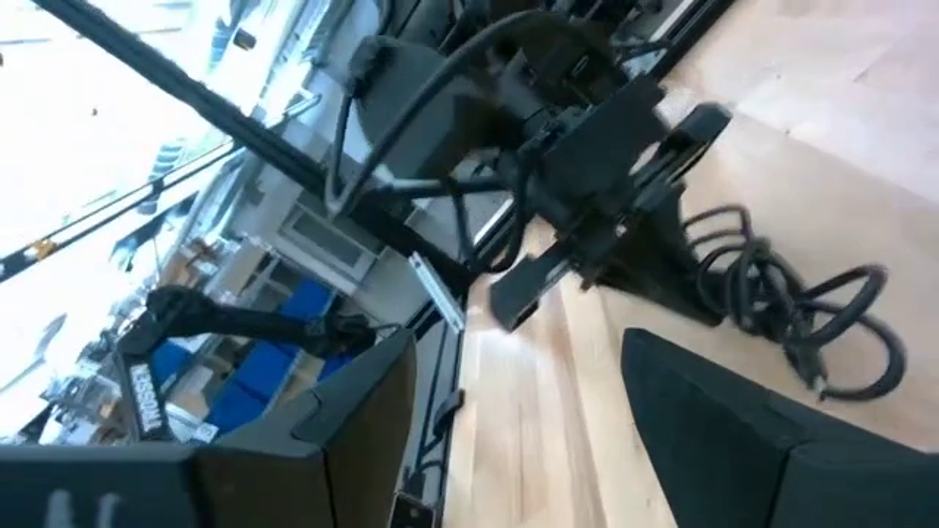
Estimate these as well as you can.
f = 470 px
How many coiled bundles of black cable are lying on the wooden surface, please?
Just one.
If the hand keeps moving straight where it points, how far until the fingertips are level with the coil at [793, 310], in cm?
About 11.6 cm
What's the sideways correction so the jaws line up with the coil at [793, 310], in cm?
Right: 14.9 cm
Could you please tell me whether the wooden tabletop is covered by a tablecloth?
No, the wooden surface is bare of any tablecloth.
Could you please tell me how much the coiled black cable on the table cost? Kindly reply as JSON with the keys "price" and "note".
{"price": null, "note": "The photo can't show what the cable cost, so I can't tell."}
